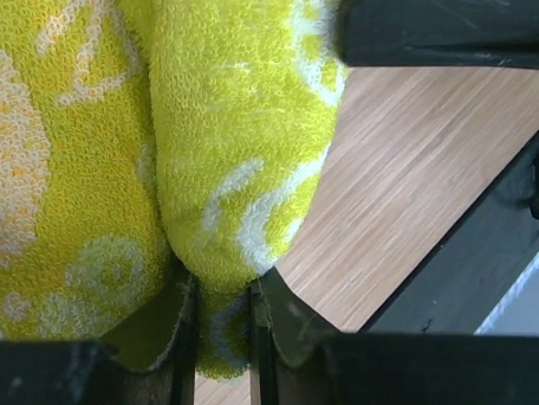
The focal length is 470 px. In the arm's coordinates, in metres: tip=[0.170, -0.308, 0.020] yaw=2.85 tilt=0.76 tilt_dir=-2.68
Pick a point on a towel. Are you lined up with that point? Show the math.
Towel: pixel (109, 97)
Going straight down, the gripper lands at: (209, 245)
Gap right in the image ~ -0.032 m
Gap up in the image ~ 0.053 m
Image right, in the arm's axes = (cos(yaw), sin(yaw)) = (cos(2.85), sin(2.85)) = (-0.958, 0.287)
Image up, in the arm's axes = (-sin(yaw), cos(yaw)) = (-0.287, -0.958)
Move = gap right * image right + gap up * image up = -0.032 * (-0.958, 0.287) + 0.053 * (-0.287, -0.958) = (0.015, -0.060) m
New position = tip + move = (0.170, -0.308) + (0.015, -0.060) = (0.185, -0.368) m
Length of the move = sqrt(0.015**2 + (-0.060)**2) = 0.062 m
Lined up (within 0.02 m)? 0.062 >= 0.02, so no
